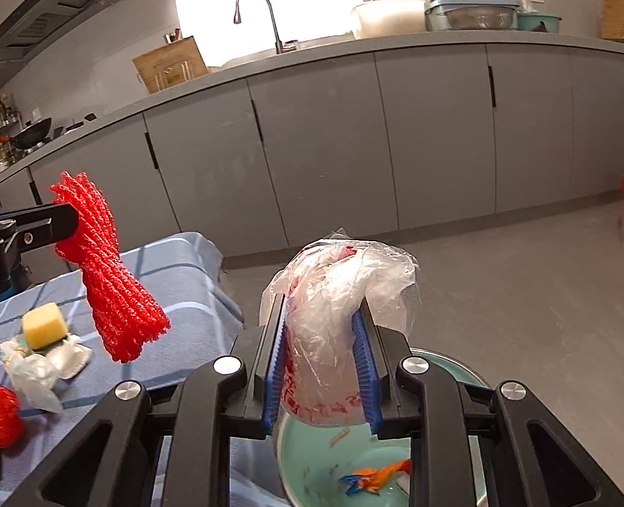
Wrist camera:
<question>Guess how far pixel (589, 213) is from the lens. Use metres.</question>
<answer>around 1.08 metres</answer>
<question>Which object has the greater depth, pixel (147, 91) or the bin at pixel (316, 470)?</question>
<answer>pixel (147, 91)</answer>
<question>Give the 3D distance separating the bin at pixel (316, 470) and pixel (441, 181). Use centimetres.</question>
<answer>around 103 centimetres</answer>
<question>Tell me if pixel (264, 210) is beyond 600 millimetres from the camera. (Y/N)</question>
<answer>Y</answer>
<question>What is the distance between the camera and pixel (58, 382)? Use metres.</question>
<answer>around 0.24 metres</answer>
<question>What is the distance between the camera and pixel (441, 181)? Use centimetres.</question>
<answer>around 110 centimetres</answer>
